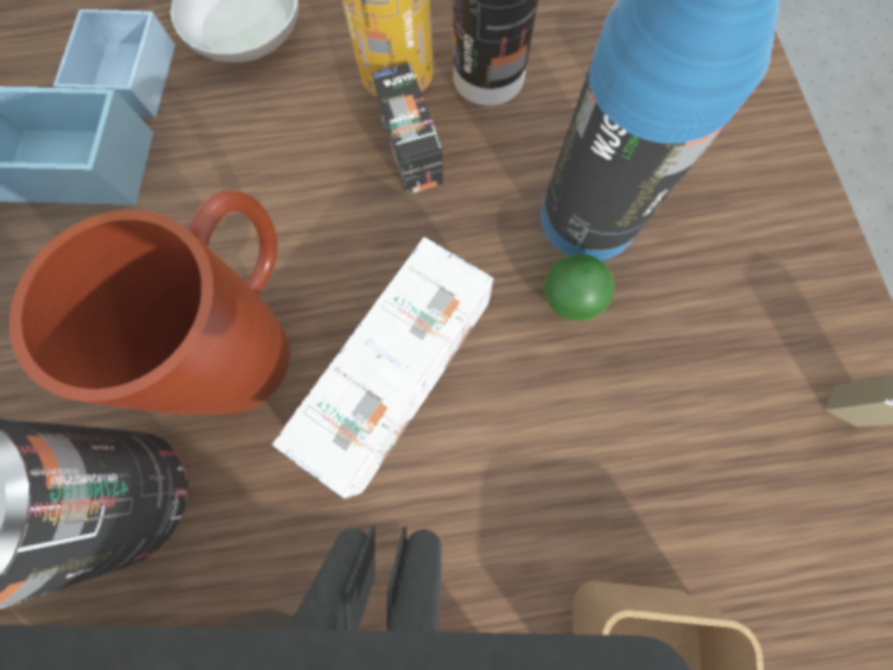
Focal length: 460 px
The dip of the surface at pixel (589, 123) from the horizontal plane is 90°.
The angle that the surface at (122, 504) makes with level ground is 90°.
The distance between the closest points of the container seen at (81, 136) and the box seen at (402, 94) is 16.4 centimeters.
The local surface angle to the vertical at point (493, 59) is 0°.
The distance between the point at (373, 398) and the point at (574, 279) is 12.6 centimeters.
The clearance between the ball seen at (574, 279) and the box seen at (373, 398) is 3.3 centimeters.
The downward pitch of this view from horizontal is 75°.
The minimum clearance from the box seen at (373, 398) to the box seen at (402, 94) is 5.6 centimeters.
